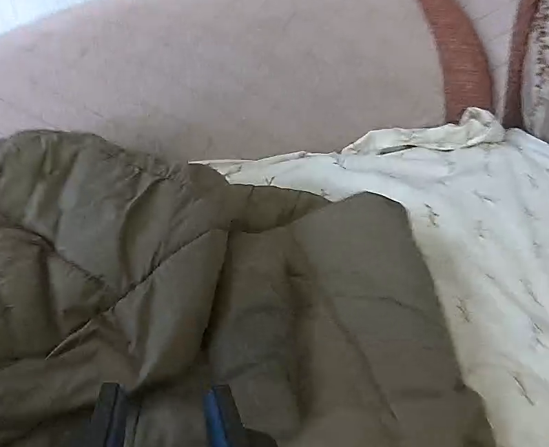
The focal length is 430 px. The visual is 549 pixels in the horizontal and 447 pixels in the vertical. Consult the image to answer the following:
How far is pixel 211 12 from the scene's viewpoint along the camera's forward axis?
16.79 inches

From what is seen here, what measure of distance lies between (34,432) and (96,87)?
1.165 feet

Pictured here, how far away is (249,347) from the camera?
189 millimetres

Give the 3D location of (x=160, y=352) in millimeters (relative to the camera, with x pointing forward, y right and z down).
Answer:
(176, -50, 57)

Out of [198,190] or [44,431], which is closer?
[44,431]

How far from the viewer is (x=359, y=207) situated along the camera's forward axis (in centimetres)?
27.5

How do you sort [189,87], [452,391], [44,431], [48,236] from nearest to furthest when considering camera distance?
[44,431]
[452,391]
[48,236]
[189,87]

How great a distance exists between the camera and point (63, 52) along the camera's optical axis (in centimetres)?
40.2

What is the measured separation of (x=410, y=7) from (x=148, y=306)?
0.478 m

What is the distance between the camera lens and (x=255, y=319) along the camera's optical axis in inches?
7.77

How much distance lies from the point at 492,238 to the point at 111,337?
31.0cm

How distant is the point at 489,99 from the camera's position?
0.496 meters

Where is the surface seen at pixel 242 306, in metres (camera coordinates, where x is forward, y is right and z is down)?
(0.201, -0.015, 0.040)

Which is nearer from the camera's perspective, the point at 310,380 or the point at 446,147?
the point at 310,380

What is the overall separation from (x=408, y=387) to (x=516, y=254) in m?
0.198

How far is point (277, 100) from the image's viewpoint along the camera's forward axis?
44.2 cm

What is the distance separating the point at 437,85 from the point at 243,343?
1.380 feet

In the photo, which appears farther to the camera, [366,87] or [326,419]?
[366,87]

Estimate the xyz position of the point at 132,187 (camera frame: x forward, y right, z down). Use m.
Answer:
(0.236, -0.082, -0.022)

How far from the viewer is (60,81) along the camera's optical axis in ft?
1.296

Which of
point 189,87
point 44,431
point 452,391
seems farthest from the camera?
point 189,87

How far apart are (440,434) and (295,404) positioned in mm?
74

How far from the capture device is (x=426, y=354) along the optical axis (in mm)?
199
